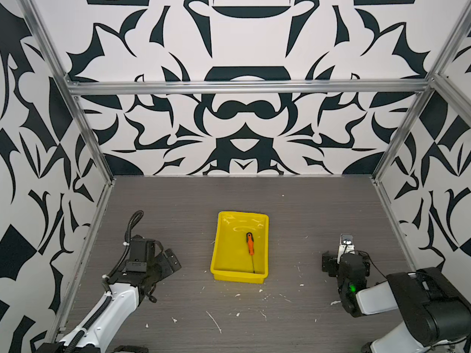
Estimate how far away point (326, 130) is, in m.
1.118
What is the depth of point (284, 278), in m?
0.933
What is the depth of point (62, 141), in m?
0.952
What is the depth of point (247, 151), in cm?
118.5
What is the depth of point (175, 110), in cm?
104.1
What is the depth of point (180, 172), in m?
1.269
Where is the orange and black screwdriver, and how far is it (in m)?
(249, 237), 1.009 m
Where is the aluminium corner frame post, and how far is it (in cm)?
(89, 136), 109.4 cm
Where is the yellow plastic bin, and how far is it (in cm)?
(231, 261), 98.9 cm
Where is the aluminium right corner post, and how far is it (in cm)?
(417, 106), 99.6 cm
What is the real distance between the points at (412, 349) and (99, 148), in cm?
118.9
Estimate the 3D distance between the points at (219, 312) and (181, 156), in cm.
65.7
